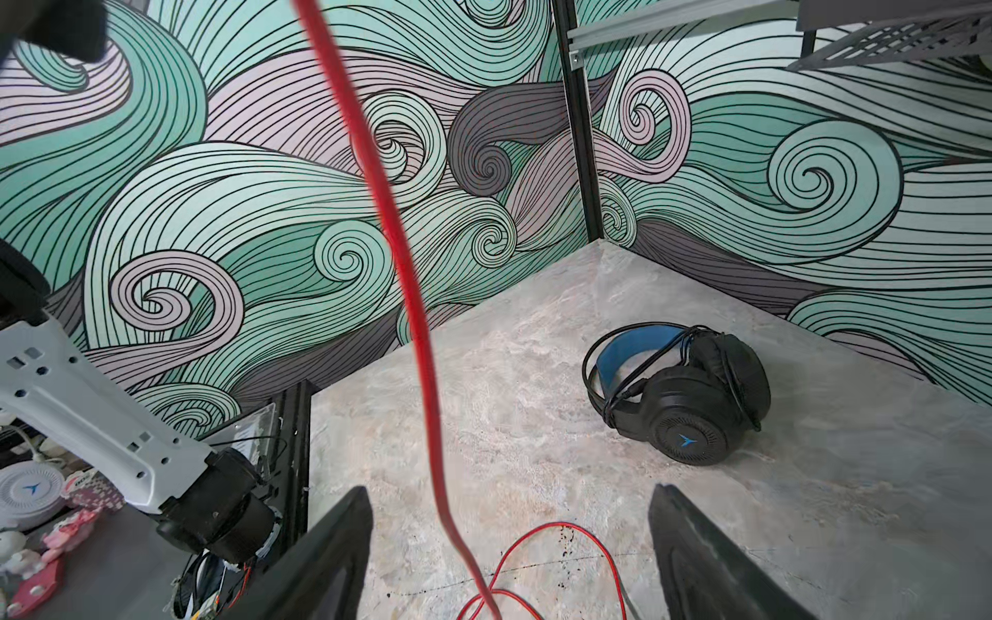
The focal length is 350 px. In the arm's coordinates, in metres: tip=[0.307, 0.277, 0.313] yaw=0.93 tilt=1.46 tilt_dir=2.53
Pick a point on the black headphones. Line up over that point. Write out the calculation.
Black headphones: pixel (682, 394)
Spot straight below the gripper: below the image
Gap right in the image ~ 0.133 m
Gap up in the image ~ 0.196 m
Image right, in the arm's axes = (cos(yaw), sin(yaw)) = (cos(0.93), sin(0.93)) = (0.598, 0.802)
Image up, in the arm's axes = (-sin(yaw), cos(yaw)) = (-0.802, 0.598)
Move = gap right * image right + gap up * image up = 0.133 * (0.598, 0.802) + 0.196 * (-0.802, 0.598) = (-0.078, 0.224) m
Goal = tip + move = (0.307, 0.277) + (-0.078, 0.224) = (0.229, 0.501) m
Length of the move = sqrt((-0.078)**2 + 0.224**2) = 0.237 m
Lined up to begin with (within 0.02 m)? 0.237 >= 0.02, so no
